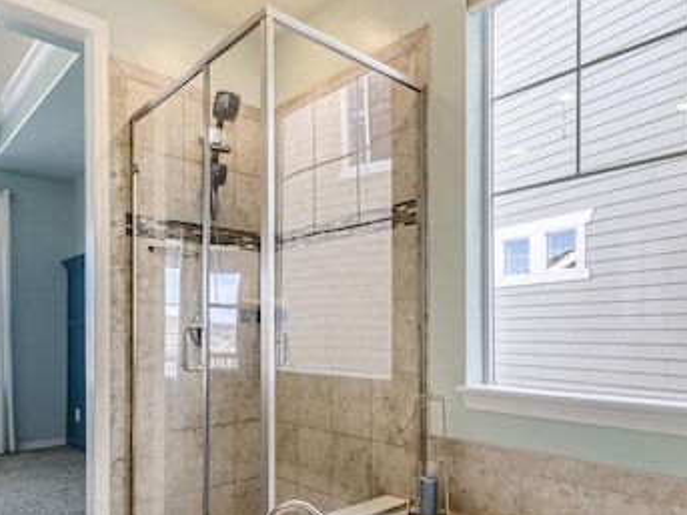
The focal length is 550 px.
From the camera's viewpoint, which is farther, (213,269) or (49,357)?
(49,357)

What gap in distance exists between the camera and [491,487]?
71.0 inches

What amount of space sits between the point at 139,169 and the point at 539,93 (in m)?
1.71

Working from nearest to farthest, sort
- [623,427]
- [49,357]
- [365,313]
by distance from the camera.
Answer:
1. [623,427]
2. [365,313]
3. [49,357]

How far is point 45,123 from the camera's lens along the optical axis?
4.34 m

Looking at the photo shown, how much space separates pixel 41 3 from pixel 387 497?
242cm

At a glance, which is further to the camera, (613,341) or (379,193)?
(379,193)

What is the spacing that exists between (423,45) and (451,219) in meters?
0.72

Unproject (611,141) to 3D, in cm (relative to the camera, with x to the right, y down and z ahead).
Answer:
(86, -36, 178)

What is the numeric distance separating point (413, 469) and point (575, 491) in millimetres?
643

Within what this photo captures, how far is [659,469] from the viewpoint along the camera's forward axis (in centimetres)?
141

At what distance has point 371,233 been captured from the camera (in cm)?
234

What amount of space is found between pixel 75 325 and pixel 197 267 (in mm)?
3772

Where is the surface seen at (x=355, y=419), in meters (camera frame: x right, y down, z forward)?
(0.05, 0.68, 2.23)

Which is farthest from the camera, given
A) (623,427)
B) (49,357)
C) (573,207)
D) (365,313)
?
(49,357)

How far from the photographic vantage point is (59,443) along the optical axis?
5.38 meters

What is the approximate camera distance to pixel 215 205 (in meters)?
2.37

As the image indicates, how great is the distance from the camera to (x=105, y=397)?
2.35 m

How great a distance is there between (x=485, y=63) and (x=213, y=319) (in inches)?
57.1

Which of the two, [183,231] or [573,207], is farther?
[183,231]

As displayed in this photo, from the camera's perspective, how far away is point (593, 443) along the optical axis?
5.13 ft

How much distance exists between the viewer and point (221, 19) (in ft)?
9.73

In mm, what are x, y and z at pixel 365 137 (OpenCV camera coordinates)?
(98, -473, 2352)
